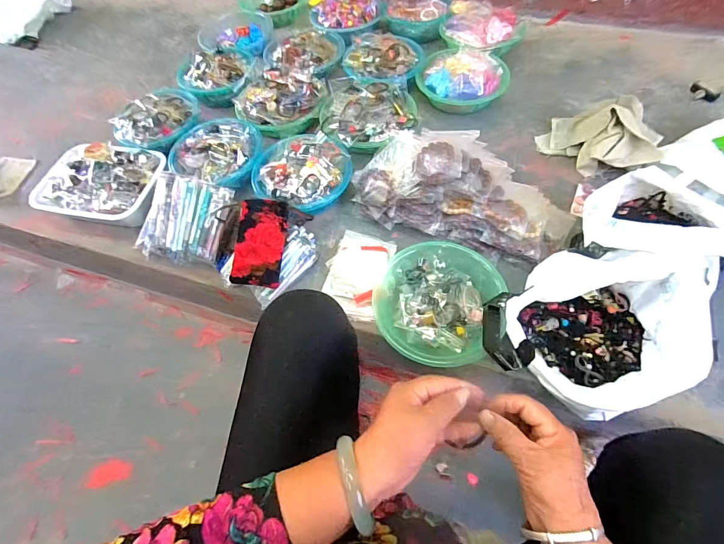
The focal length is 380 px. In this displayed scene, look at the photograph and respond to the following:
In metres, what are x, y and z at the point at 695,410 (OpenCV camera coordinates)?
(0.549, 0.227, 0.623)

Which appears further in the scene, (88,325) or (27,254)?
(27,254)

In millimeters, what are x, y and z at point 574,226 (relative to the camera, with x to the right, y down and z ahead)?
(455, -100, 803)

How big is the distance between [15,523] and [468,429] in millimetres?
1059

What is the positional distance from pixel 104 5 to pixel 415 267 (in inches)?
66.16

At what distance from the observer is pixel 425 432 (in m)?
0.320

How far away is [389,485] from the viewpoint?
0.310m

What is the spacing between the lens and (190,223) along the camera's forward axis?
0.791m

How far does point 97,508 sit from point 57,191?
710 mm

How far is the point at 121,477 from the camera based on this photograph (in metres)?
0.866

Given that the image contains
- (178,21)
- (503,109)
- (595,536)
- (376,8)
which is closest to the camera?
(595,536)

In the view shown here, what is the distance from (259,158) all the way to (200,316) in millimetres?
440

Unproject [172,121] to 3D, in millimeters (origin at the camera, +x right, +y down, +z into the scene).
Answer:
(-483, -385, 964)

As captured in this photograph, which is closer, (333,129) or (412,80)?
(333,129)

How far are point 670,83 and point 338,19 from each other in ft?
3.236

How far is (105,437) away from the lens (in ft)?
3.074

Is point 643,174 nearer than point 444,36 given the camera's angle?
Yes

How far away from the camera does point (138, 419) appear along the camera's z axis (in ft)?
3.031

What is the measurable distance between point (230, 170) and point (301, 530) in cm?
77.1

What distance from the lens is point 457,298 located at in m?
0.717

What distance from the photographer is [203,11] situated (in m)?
1.286

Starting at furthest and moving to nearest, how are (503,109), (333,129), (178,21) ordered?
(178,21) > (503,109) > (333,129)

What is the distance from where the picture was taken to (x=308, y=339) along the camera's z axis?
48.9cm
